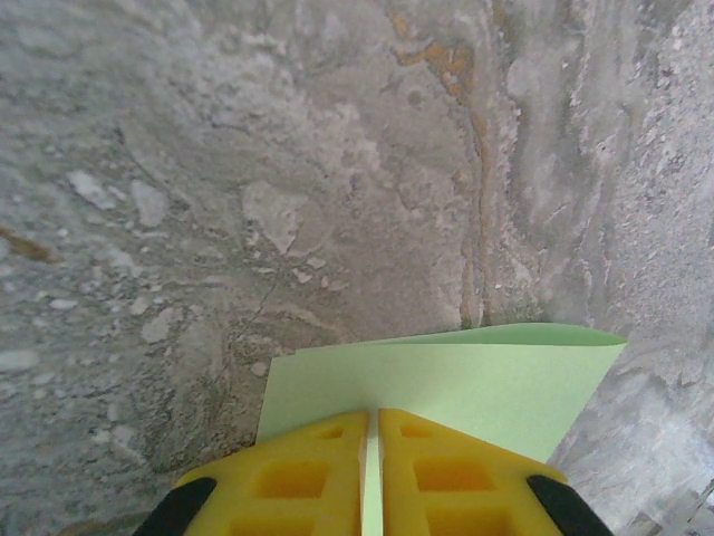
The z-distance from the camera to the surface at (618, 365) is 16 centimeters.
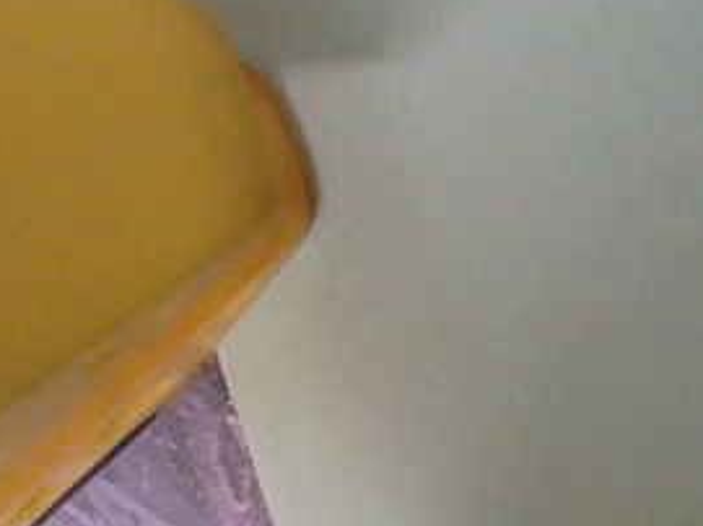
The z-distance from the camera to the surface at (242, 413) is 10 centimeters.
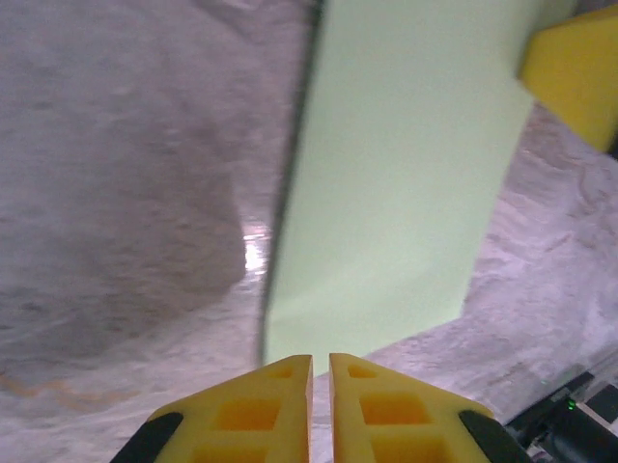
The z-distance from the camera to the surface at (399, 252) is 13 centimeters.
